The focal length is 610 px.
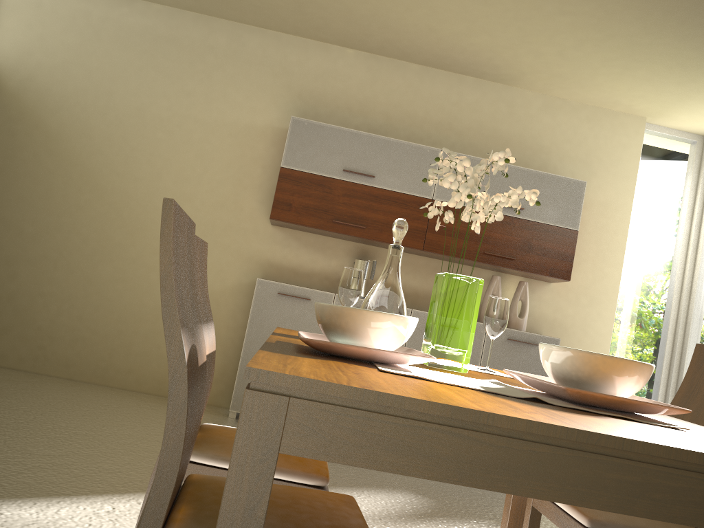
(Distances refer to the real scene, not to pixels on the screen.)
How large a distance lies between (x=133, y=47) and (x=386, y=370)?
14.7 ft

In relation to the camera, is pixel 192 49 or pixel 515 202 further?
pixel 192 49

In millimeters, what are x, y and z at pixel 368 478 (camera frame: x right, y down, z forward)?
(95, 1212, 3439)

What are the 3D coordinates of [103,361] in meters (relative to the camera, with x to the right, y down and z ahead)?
(-1.88, 0.74, 4.60)

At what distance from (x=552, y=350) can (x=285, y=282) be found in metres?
3.63

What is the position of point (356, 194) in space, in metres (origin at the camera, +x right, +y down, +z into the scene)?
(0.03, -0.51, 4.52)

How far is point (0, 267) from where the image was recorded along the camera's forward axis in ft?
15.0

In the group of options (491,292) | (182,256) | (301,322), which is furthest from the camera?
(491,292)

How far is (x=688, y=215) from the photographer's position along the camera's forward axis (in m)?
5.22

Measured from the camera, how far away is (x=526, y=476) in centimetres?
82

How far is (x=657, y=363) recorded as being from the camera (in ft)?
16.8

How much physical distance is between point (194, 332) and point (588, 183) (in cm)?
454

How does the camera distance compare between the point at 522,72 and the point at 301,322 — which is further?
the point at 522,72

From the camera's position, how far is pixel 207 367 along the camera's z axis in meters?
1.76

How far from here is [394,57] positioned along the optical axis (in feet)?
16.2

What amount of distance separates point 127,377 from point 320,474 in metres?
3.48

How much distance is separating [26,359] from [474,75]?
4129 mm

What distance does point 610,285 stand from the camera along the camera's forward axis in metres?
5.02

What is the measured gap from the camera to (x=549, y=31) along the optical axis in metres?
4.08

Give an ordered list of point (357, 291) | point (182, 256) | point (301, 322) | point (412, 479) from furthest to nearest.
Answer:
point (301, 322)
point (412, 479)
point (357, 291)
point (182, 256)

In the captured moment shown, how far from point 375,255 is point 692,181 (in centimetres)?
285

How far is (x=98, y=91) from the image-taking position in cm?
473

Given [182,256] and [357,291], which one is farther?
[357,291]
